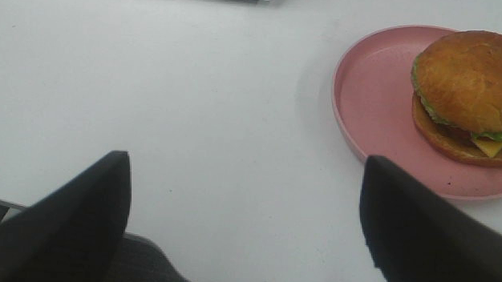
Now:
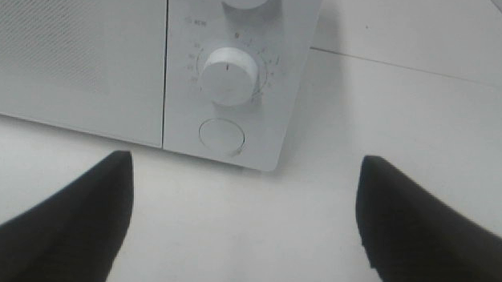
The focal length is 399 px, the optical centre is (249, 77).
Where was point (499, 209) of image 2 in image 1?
[432, 14]
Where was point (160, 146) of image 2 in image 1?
out of view
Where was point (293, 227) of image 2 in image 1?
[283, 29]
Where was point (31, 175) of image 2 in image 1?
[137, 11]
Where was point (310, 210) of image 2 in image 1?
[296, 21]
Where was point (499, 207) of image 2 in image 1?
[433, 13]
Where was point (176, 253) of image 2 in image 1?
[215, 42]
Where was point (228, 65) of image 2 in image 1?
out of view
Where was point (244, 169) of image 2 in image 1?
[257, 2]
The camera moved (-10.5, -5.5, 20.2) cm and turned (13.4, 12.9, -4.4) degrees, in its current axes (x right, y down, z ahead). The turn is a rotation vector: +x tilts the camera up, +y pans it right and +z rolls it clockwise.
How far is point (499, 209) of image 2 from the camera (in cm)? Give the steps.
Match in image 1: (432, 14)
Lens distortion: small
Without the rotation = (432, 14) rotated by (-13.4, -12.9, 4.4) degrees = (331, 119)
Disparity in x = 331 - 499 = -168 px
Pixels from centre = 331 - 249 = 82 px
Depth = (focal length × move right - pixels from centre × move ahead) / disparity = (399 × (-10.5) - 82 × 20.2) / (-168) = (-4189.5 - 1656.4) / (-168) = -5845.9 / (-168) = 34.8 cm
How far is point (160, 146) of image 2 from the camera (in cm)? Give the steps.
Match in image 1: out of view, so can't triangulate
Estimated depth ≈ 32.4 cm
